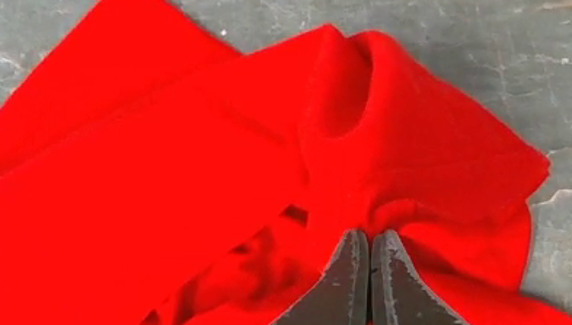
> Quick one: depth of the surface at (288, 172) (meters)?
0.306 m
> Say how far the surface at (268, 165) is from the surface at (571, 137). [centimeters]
15.1 cm
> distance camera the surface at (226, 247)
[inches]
12.4 in
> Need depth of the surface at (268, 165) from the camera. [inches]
12.2 in
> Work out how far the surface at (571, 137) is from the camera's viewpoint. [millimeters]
297 mm
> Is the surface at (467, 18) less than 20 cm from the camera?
Nope
